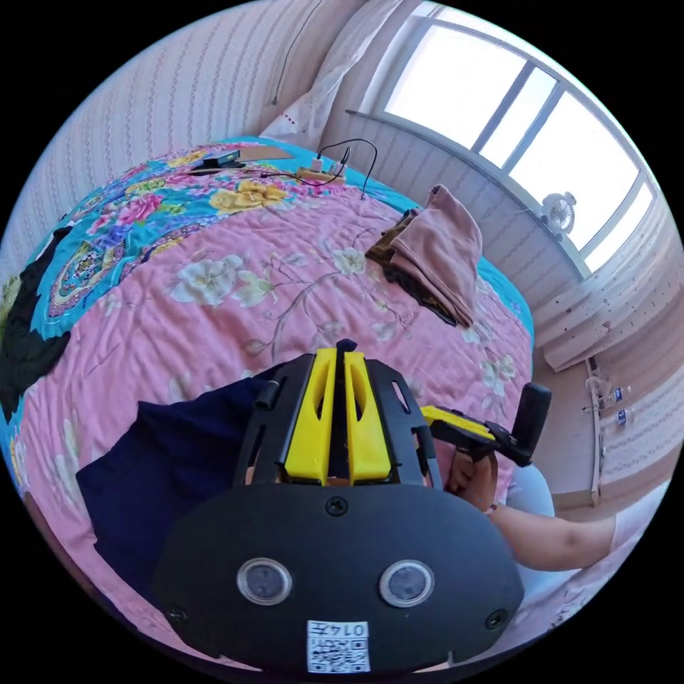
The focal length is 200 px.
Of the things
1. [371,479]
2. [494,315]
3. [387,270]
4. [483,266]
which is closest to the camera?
[371,479]

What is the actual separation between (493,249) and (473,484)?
1486 millimetres

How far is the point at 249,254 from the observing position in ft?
1.075

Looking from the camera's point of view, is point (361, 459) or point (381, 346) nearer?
point (361, 459)

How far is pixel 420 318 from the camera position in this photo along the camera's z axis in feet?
1.287

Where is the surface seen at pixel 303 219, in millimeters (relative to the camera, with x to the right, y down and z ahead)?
(-104, -327, 441)

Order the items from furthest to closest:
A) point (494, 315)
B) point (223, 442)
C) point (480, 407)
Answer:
point (494, 315) → point (480, 407) → point (223, 442)

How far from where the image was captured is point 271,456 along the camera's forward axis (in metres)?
0.062

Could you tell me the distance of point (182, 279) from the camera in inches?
10.30

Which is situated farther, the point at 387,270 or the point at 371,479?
the point at 387,270

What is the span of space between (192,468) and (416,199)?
5.635 ft

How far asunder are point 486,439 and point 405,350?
0.194 meters

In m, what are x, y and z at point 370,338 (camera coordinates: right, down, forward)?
(0.044, -0.019, 0.334)

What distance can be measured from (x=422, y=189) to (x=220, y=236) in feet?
4.646

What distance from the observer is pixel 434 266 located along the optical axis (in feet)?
1.372

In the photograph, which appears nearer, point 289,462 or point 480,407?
point 289,462

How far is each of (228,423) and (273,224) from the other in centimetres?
42.8

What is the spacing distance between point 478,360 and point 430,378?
0.171 meters

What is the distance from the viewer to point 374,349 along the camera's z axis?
12.77 inches

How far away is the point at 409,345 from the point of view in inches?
13.71

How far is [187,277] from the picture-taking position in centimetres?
26.7

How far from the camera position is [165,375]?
8.03 inches

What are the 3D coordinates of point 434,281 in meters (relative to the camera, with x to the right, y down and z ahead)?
(0.206, -0.155, 0.415)
